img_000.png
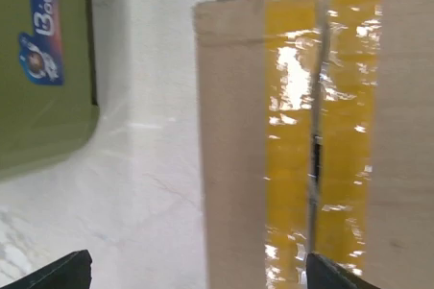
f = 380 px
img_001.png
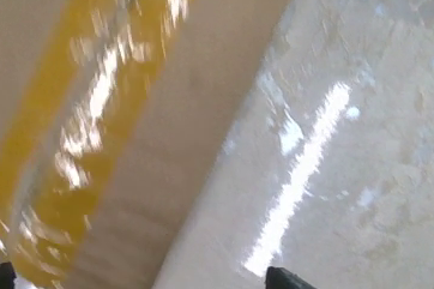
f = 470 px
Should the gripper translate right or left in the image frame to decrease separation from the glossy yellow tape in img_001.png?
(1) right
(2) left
(2) left
